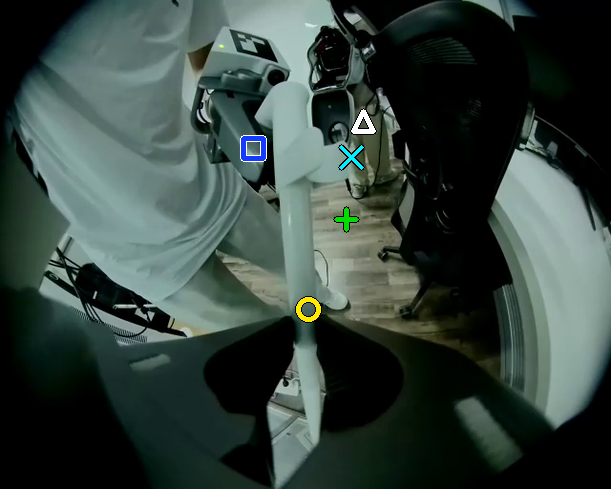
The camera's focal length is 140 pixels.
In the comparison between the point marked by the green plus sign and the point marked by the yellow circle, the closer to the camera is the point marked by the yellow circle.
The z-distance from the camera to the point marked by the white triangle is 76.1 cm.
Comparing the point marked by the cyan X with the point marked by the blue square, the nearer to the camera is the point marked by the blue square.
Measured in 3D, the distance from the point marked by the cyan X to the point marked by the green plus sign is 51.9 cm.
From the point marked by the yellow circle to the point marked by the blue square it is 11.1 cm.
